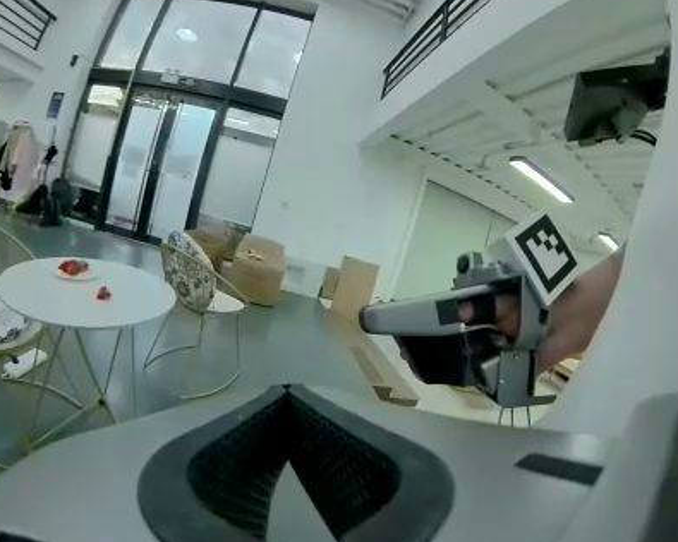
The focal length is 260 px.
1. distance point x=225, y=203 and the strawberry near x=105, y=290
Use metres. Number only.
3.51
2. distance the plate near x=74, y=273 and point x=339, y=86
Use metres. Number only.
4.08
3. distance point x=519, y=277 and point x=148, y=144
Use metres. Number only.
4.58
4. distance point x=127, y=139 and point x=131, y=105
Use metres. Number only.
0.59
